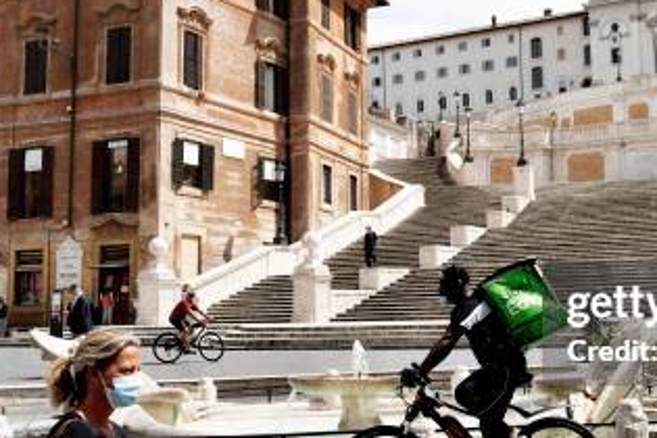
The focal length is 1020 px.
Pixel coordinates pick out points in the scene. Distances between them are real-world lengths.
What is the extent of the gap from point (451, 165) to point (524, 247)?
63.7 ft

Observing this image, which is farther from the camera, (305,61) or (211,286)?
(305,61)

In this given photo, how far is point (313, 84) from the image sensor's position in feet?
129

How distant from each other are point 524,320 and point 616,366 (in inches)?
284

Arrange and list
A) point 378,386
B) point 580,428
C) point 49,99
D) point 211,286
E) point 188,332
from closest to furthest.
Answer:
point 580,428 < point 378,386 < point 188,332 < point 211,286 < point 49,99

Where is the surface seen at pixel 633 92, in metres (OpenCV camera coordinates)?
(19.73, -8.18, 64.44)

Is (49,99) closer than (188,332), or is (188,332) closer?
(188,332)

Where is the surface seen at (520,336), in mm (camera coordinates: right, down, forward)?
(1223, 751, 6444)

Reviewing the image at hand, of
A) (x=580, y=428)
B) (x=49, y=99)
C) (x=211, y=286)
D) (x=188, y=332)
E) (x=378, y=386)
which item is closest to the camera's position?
(x=580, y=428)

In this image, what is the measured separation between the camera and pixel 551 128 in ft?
192

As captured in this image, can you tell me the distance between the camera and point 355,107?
43415 millimetres

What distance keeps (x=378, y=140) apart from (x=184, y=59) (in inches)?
903

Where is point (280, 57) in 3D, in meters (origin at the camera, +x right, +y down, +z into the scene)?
(-1.81, -6.19, 39.13)

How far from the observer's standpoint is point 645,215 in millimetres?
31628

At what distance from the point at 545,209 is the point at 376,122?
23.4 metres

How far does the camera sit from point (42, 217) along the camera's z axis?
35237mm

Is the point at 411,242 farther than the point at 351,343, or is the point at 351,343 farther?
the point at 411,242

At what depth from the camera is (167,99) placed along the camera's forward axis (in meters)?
34.0

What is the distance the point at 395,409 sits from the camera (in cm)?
1326

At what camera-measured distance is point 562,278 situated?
24185 millimetres

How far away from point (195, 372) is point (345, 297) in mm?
8518

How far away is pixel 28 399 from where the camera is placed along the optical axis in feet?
52.9

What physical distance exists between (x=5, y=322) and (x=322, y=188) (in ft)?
40.8
